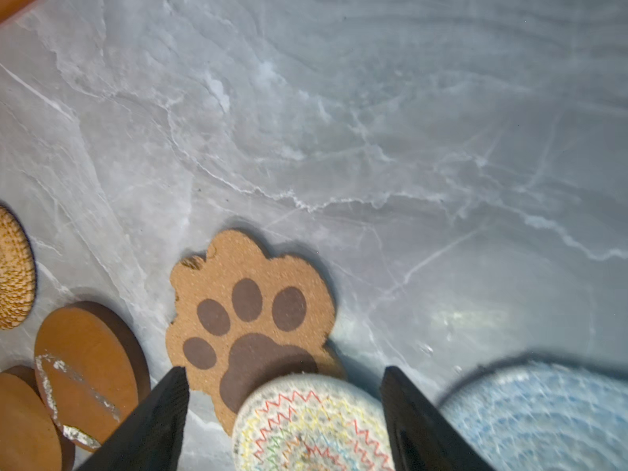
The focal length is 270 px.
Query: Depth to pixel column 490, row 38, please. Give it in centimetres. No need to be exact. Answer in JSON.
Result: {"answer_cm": 12}
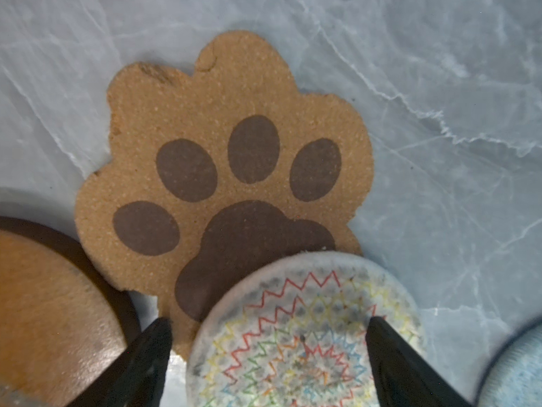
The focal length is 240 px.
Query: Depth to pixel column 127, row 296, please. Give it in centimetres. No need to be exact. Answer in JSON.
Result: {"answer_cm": 10}
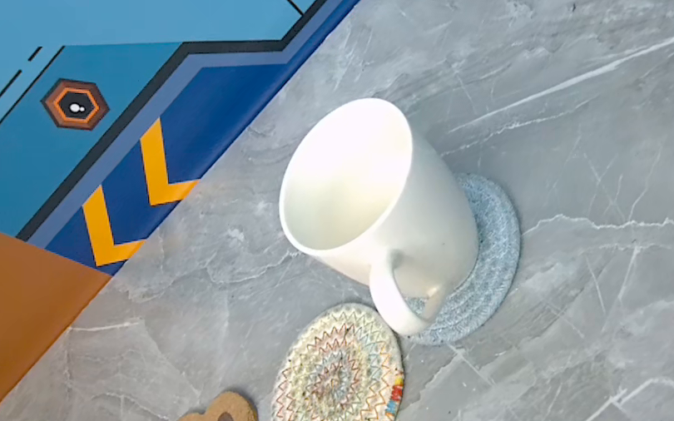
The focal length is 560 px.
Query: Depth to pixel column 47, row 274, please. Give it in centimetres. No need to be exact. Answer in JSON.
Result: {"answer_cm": 62}
